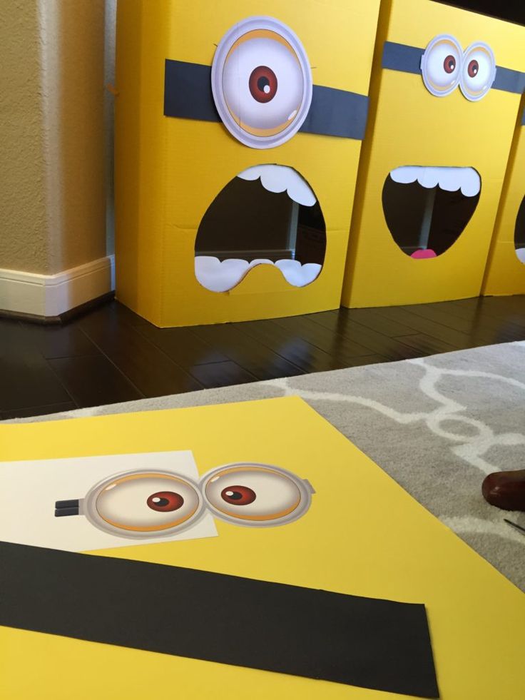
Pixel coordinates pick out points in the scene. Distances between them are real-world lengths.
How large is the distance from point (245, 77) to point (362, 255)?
553 millimetres

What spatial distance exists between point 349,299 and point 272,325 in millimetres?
291

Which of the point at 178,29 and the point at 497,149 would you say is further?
the point at 497,149

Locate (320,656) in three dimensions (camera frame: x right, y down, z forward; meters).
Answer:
(0.04, 0.23, 0.45)

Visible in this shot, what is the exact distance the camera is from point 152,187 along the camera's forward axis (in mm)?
1270

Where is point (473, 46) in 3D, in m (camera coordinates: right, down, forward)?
(0.54, -0.77, 1.54)

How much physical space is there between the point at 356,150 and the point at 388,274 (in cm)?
35

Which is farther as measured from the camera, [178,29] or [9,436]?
[178,29]

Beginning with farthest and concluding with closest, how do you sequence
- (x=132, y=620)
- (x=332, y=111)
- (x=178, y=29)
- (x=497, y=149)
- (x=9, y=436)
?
1. (x=497, y=149)
2. (x=332, y=111)
3. (x=178, y=29)
4. (x=9, y=436)
5. (x=132, y=620)

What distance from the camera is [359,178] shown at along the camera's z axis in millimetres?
1545

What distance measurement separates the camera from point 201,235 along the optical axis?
176cm

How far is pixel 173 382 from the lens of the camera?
1.05 meters

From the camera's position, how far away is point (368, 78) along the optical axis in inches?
56.6

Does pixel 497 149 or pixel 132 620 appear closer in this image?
pixel 132 620

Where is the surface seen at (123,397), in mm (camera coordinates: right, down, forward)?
(-223, 77, 966)

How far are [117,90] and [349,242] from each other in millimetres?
674

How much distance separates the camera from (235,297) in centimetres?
141

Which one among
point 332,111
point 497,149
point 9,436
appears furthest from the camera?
point 497,149

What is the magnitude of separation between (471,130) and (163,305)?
3.25 ft

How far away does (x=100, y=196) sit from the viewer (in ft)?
4.75

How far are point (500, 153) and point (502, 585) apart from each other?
1.50 meters

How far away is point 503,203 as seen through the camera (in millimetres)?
1832

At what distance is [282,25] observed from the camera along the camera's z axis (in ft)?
4.10
